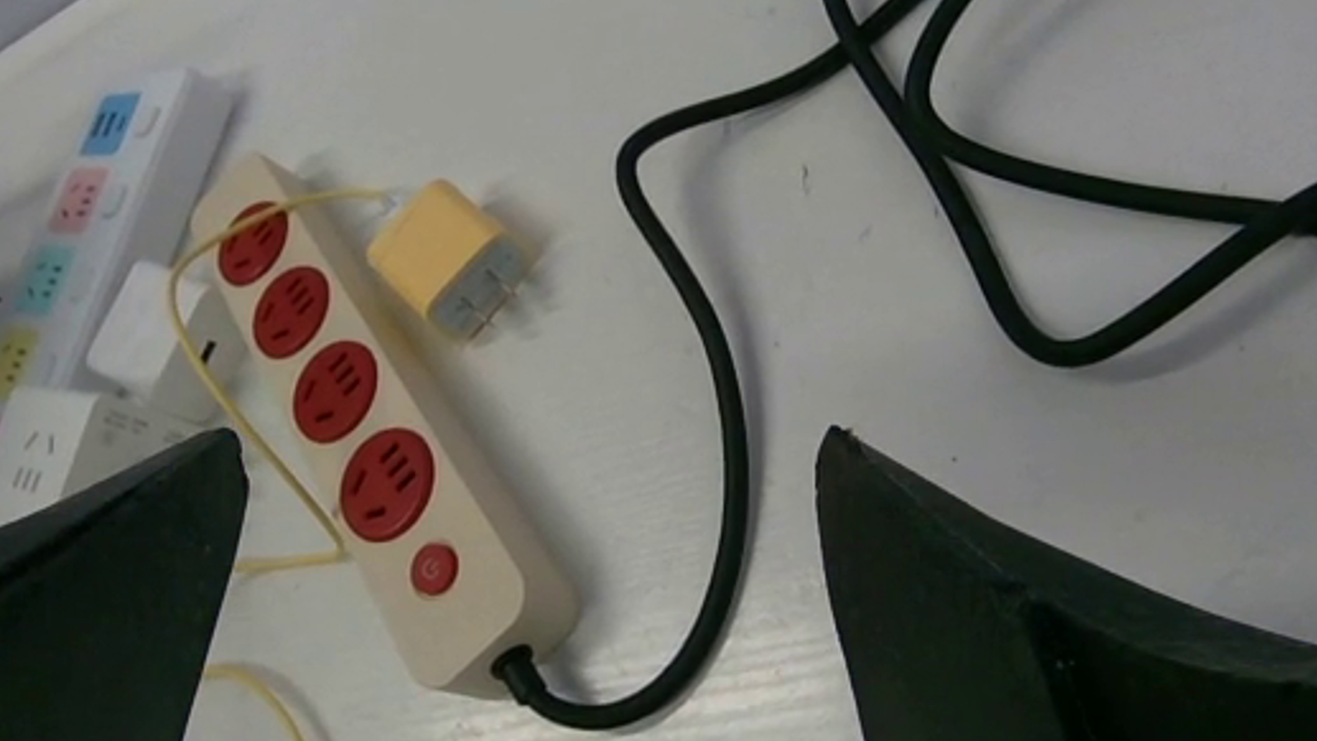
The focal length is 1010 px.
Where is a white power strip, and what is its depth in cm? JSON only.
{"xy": [464, 581], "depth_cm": 28.9}
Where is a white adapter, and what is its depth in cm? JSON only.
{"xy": [136, 352], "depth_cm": 40.8}
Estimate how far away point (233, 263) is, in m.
0.398
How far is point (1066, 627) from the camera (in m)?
0.079
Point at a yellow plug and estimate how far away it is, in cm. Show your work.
Location: (447, 255)
Edge pixels: (400, 214), (501, 307)
Size in the image = sqrt((501 - 400)^2 + (307 - 214)^2) = 137 px
Actual size: about 4.9 cm
Distance from the camera = focal length * actual size / size in the image = 1010 * 4.9 / 137 = 36.1 cm
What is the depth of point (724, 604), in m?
0.273
